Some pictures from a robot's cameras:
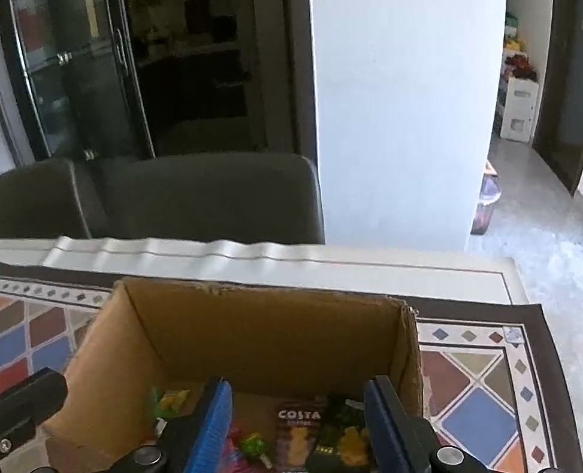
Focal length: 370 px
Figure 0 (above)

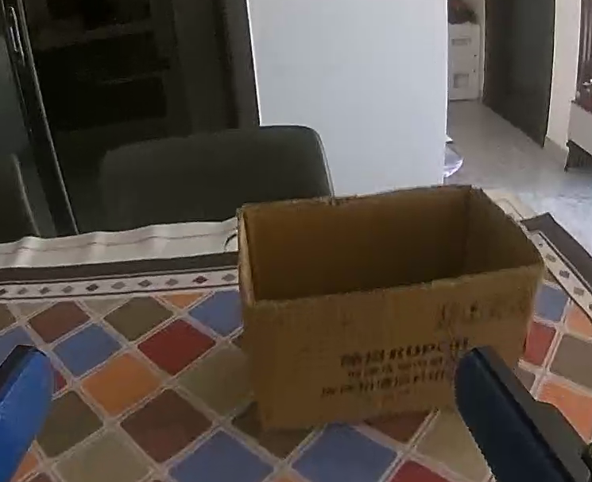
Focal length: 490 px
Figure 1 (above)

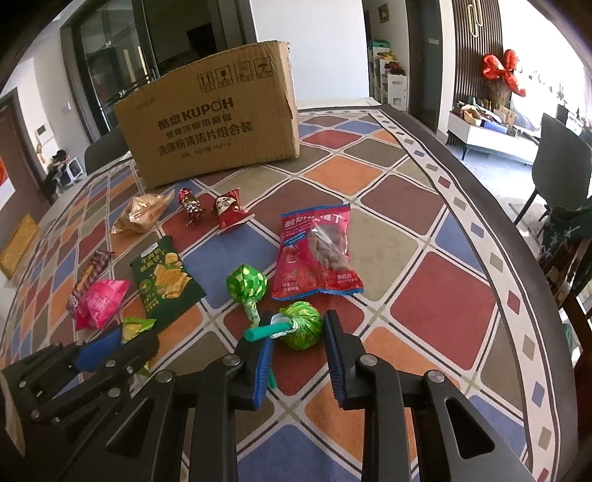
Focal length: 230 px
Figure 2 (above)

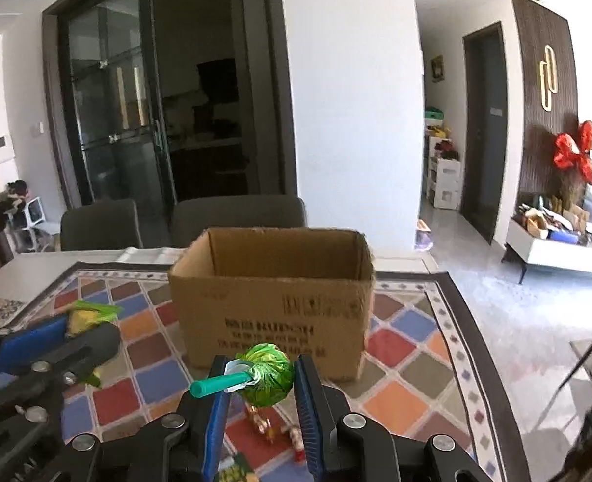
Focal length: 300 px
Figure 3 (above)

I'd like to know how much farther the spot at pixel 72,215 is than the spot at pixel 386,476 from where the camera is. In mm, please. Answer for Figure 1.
I'd say 1314 mm.
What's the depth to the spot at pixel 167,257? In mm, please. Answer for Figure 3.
Close to 711 mm.
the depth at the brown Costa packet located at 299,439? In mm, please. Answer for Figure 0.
About 290 mm.
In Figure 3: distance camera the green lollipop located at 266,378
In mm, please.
About 102 mm.
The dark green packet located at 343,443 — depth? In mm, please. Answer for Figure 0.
It's 270 mm away.
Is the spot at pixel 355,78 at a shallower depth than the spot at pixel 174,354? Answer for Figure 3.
no
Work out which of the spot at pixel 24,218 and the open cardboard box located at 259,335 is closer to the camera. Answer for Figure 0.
The open cardboard box located at 259,335, it seems.
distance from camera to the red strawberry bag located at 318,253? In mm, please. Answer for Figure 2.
About 145 mm.
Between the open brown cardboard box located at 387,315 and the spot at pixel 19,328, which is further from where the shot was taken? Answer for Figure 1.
Farther: the spot at pixel 19,328
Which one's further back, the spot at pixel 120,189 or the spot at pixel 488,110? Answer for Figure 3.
The more distant is the spot at pixel 488,110.
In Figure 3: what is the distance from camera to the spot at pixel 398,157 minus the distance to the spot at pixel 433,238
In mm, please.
Looks like -1248 mm.
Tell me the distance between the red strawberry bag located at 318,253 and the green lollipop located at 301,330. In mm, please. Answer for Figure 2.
54 mm or so.
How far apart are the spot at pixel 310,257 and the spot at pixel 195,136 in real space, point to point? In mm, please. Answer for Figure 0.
approx 2715 mm
